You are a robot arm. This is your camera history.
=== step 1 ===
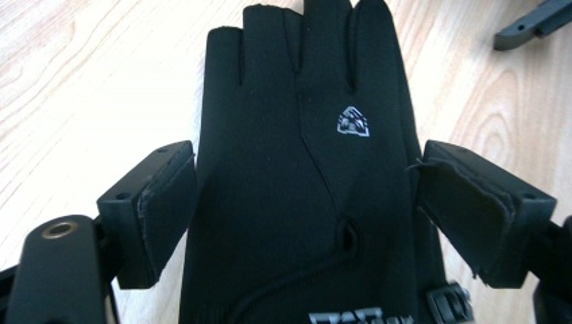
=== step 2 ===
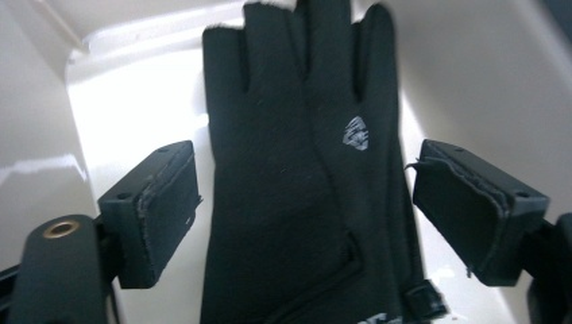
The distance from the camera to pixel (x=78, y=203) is five inches.
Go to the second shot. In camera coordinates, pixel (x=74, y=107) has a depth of six inches.
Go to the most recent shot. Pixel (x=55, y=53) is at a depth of six inches.
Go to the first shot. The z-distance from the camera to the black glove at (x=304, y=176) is five inches.
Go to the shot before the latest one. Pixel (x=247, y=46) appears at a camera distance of six inches.
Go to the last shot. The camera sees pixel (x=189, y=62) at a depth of six inches.
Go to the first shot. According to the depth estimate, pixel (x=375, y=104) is six inches from the camera.
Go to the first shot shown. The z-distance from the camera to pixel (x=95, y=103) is six inches.
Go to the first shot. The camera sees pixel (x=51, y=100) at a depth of six inches.
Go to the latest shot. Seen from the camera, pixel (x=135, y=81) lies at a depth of six inches.
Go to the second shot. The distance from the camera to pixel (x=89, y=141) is five inches.
